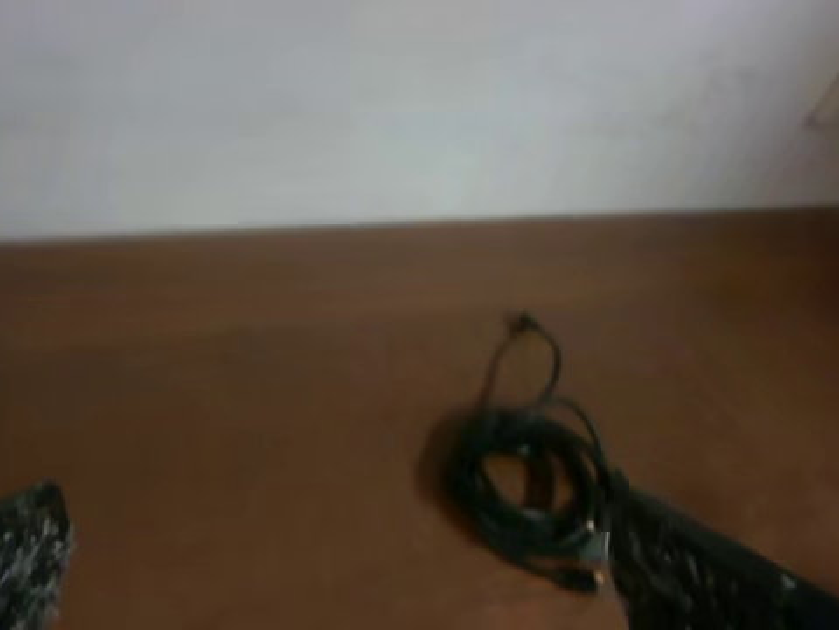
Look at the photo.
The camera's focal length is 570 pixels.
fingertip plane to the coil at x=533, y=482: 26.3 cm
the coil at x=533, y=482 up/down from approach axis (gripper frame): down: 23.2 cm
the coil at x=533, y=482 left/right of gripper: right
